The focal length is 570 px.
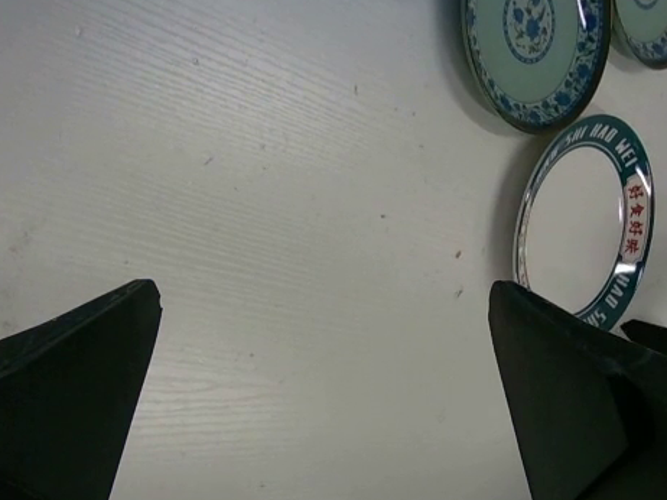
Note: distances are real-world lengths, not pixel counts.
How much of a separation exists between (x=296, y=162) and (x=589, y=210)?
26.7 cm

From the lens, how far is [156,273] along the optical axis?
256mm

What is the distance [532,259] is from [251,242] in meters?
0.22

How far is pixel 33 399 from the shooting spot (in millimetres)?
91

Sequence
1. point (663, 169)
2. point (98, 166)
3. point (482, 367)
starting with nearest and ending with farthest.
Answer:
point (98, 166) → point (482, 367) → point (663, 169)

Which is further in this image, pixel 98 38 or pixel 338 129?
pixel 338 129

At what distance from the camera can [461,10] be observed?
308mm

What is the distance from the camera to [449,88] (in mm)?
334

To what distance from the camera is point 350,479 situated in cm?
34.1

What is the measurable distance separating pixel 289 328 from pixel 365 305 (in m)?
0.05

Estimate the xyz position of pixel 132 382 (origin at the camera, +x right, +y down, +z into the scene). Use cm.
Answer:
(-4.6, 3.0, 13.2)

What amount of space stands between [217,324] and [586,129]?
0.976 ft

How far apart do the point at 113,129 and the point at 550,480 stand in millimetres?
207

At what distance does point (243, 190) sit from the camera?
27.2cm

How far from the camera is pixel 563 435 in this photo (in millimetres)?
101

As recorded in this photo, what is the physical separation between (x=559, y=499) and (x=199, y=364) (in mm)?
201

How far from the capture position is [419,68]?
0.32 m

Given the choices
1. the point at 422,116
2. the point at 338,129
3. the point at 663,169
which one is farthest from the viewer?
the point at 663,169

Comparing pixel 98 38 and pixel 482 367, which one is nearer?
pixel 98 38

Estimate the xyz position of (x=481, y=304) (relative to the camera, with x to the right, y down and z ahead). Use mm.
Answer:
(101, 37, 382)

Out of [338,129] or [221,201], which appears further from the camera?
[338,129]

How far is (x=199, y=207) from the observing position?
10.30 inches

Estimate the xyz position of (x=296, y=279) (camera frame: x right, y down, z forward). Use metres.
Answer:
(-0.019, 0.015, 0.297)
